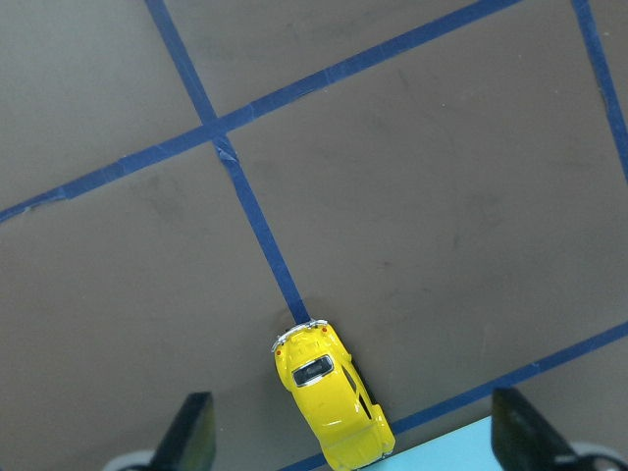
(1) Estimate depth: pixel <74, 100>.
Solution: 27.8 centimetres
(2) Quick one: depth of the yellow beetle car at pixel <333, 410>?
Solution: 27.8 centimetres
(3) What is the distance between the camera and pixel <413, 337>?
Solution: 31.3 centimetres
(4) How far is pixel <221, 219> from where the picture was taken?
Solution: 29.4 centimetres
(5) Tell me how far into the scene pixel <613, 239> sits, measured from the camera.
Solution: 30.7 centimetres
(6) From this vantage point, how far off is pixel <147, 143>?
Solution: 28.4 centimetres
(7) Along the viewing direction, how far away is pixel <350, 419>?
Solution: 28.0 centimetres
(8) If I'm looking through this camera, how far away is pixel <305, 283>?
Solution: 30.4 centimetres
